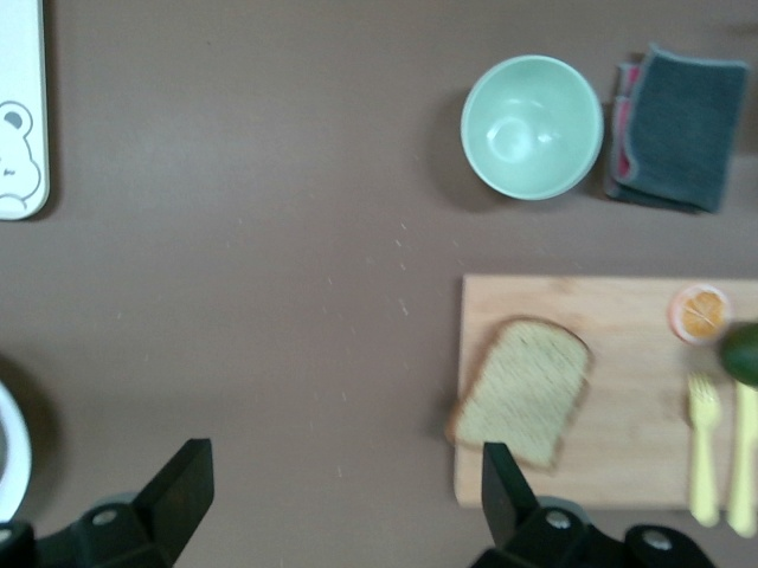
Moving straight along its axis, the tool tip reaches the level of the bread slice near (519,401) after 0.273 m.
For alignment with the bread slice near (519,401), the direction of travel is right.
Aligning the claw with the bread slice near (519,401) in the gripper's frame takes 0.147 m to the right and 0.086 m down.
